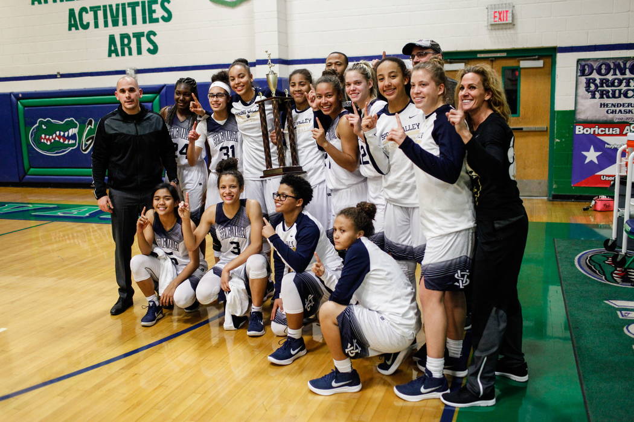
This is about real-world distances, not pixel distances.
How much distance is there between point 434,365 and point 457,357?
0.94ft

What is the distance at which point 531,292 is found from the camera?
4.78 meters

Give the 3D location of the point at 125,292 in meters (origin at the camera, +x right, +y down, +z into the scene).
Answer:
(-1.64, 0.70, 4.80)

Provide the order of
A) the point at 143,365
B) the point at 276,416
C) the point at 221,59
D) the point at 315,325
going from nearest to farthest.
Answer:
the point at 276,416 < the point at 143,365 < the point at 315,325 < the point at 221,59

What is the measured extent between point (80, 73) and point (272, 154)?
8.11m

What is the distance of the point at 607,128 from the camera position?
8484 mm

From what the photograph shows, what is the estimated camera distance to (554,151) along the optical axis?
877cm

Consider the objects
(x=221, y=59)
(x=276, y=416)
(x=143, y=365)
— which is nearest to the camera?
(x=276, y=416)

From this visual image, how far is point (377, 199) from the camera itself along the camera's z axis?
3.80m

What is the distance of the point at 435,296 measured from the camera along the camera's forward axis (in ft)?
9.96

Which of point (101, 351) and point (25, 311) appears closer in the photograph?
point (101, 351)

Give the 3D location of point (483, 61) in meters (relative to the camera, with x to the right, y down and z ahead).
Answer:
(2.66, -2.38, 8.90)

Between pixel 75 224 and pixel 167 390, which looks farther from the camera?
pixel 75 224

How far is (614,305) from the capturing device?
14.2 feet

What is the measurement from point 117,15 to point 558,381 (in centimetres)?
1031

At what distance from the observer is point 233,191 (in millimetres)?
4305

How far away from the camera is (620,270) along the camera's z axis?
4.97m

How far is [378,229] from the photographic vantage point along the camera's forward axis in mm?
3770

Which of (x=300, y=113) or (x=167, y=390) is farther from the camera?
(x=300, y=113)

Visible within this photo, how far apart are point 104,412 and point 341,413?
51.3 inches

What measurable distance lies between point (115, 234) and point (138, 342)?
1119 millimetres

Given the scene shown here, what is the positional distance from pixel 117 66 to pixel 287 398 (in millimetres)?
9428

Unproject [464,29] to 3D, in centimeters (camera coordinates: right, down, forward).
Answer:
(230, -284, 873)
